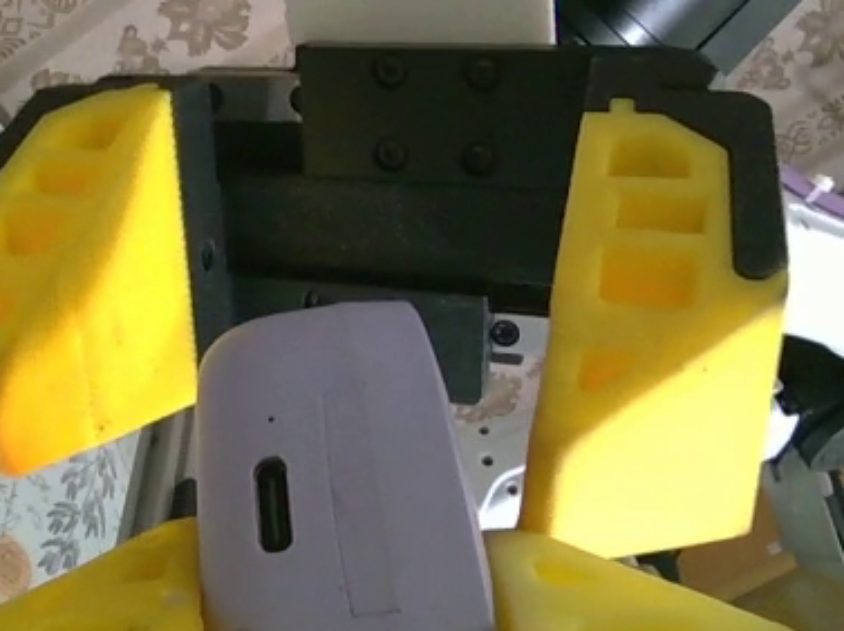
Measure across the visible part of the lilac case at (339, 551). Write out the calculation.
Real span ≈ 2.5 cm
Opposite edges: (199, 559), (485, 544)
Span in pixels = √((485 − 199)² + (559 − 544)²) = 286 px
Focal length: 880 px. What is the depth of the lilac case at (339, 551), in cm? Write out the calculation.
Depth = focal length × real span / span in pixels = 880 × 2.5 / 286 = 7.7 cm
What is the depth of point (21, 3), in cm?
62.6
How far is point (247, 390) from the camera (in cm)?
8.5
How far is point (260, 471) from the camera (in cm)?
8.0
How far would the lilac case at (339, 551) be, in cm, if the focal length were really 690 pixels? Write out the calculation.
Depth = focal length × real span / span in pixels = 690 × 2.5 / 286 = 6.0 cm
